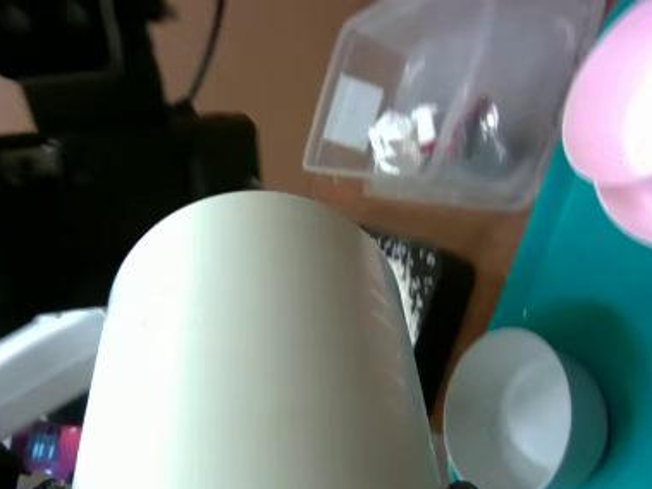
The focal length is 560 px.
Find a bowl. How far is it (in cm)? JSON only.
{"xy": [525, 415], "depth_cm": 41.5}
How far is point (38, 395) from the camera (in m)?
0.338
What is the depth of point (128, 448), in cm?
7.8
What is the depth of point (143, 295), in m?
0.097
